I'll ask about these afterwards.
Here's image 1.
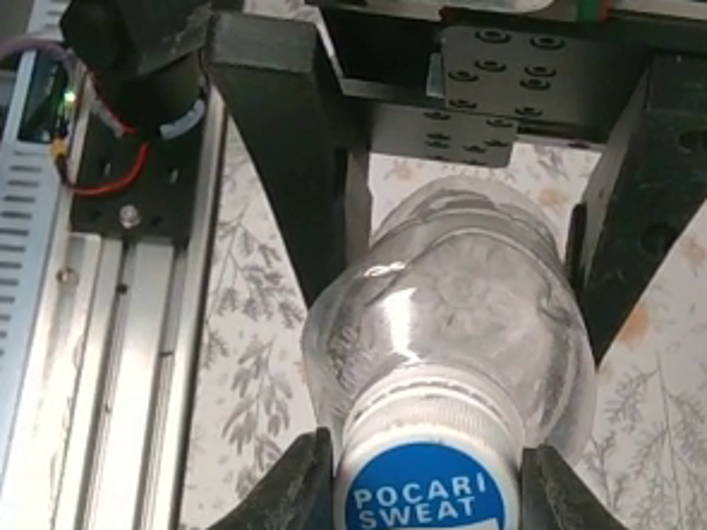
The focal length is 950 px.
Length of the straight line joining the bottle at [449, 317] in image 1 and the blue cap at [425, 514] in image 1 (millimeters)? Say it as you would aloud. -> forty-seven millimetres
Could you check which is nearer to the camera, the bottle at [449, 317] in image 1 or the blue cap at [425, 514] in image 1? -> the blue cap
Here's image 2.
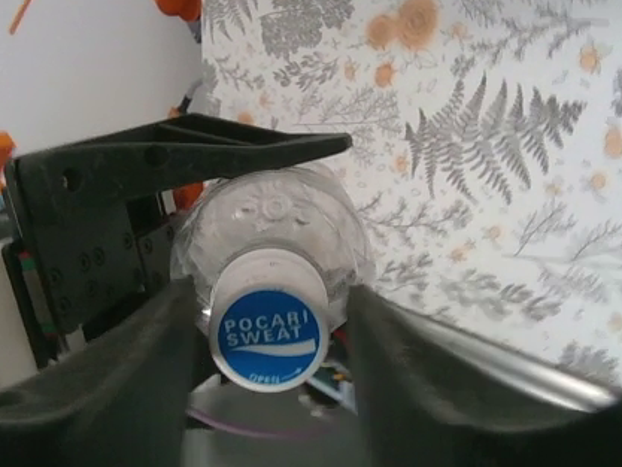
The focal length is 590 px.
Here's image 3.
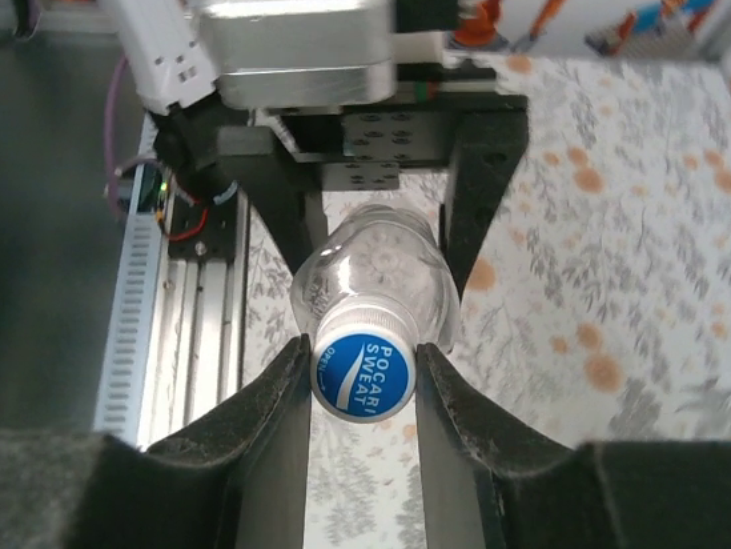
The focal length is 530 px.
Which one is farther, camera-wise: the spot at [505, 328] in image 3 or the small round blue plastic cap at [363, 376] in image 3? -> the spot at [505, 328] in image 3
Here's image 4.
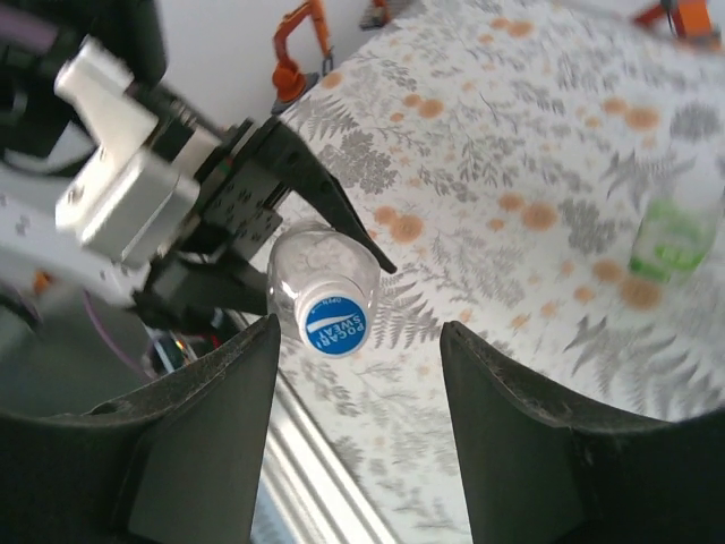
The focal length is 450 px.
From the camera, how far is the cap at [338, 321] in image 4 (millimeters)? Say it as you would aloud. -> one hundred seventy-five millimetres
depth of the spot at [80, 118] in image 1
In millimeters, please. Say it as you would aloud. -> six hundred eighteen millimetres
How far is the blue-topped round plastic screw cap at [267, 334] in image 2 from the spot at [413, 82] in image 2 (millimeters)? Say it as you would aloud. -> four hundred seven millimetres
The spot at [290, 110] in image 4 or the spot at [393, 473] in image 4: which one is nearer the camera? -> the spot at [393, 473] in image 4
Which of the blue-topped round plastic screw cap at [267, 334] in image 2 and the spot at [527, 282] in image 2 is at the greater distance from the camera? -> the spot at [527, 282] in image 2
